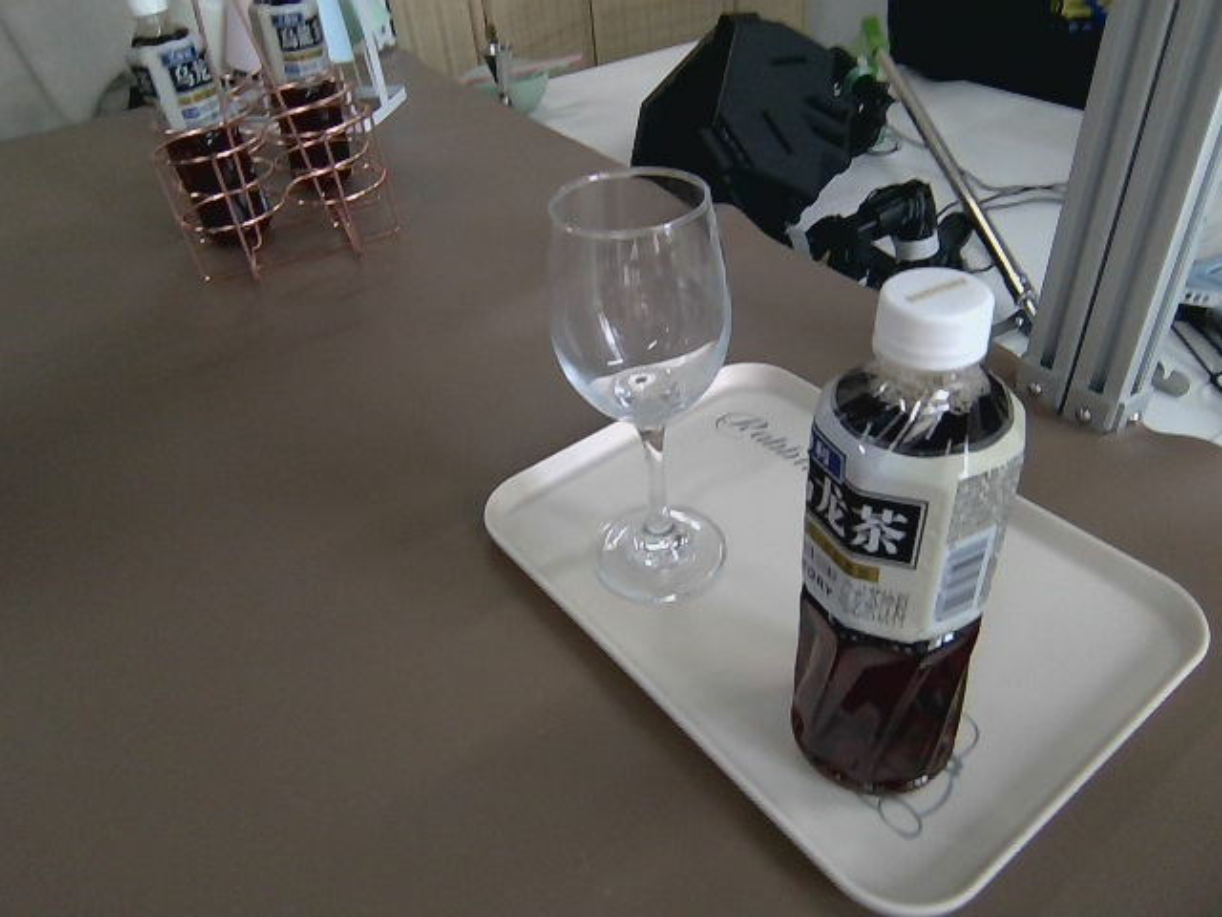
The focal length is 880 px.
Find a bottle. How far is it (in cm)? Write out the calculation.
Location: (919, 430)
Opposite edges: (805, 516), (1001, 544)
Apparent size = √((1001 − 805)² + (544 − 516)²) = 198 px
Physical size ≈ 6.1 cm
Depth = focal length × physical size ÷ apparent size = 880 × 6.1 ÷ 198 = 27.1 cm
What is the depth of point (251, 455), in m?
0.593
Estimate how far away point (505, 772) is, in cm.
38.2
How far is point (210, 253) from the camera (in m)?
0.884
